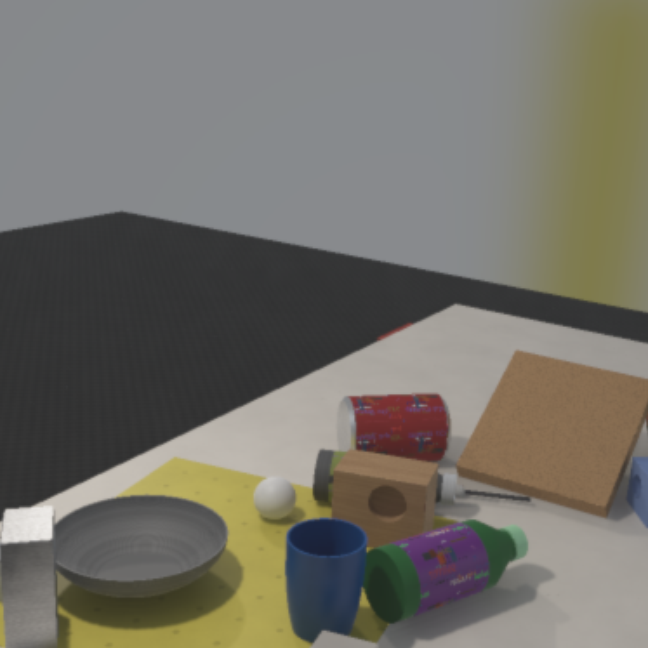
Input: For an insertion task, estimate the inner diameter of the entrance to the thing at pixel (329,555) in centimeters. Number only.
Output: 5.8
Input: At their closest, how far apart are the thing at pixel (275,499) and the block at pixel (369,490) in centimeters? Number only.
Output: 4.3
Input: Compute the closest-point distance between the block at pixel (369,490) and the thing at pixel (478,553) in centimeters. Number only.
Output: 3.1
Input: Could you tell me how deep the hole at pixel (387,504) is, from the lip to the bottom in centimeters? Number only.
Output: 1.1
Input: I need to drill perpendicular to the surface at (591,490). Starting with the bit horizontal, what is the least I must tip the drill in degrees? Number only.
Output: 57
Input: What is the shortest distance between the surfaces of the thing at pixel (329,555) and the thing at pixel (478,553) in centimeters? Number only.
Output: 1.5
